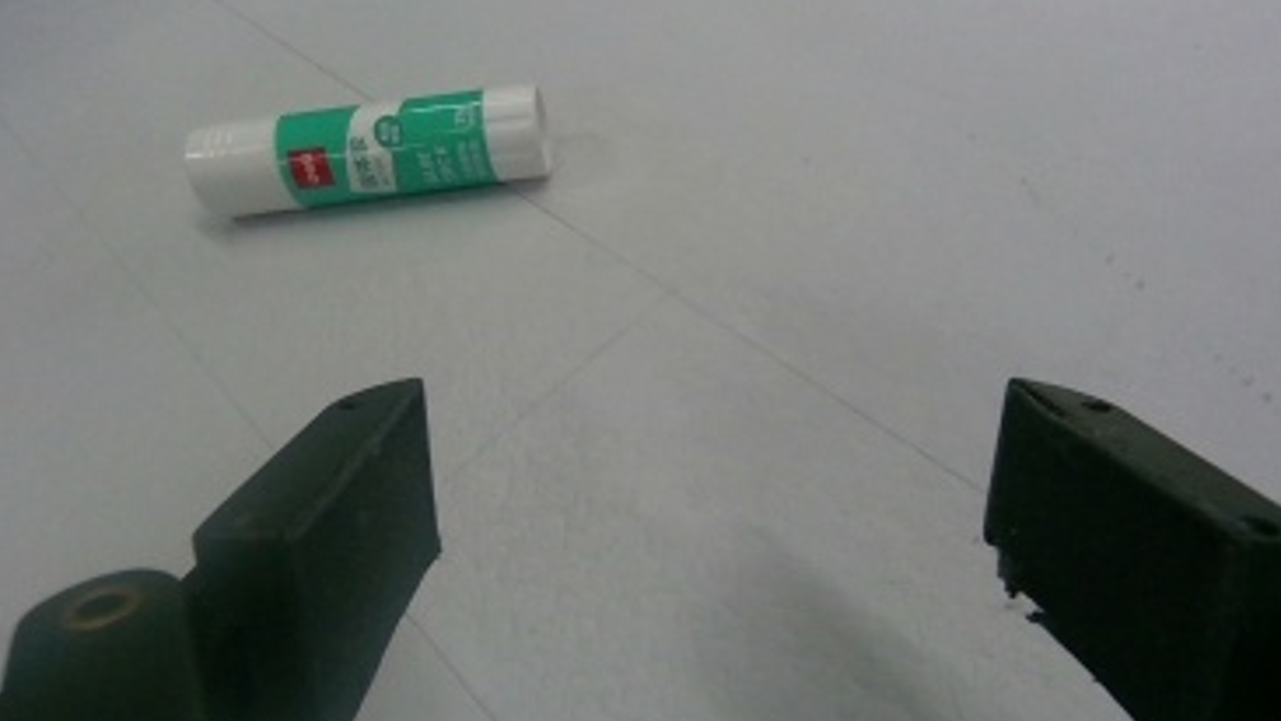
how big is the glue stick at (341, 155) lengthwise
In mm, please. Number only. 98
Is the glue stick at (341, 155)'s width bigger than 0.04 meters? no
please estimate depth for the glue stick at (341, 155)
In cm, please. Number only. 20.2
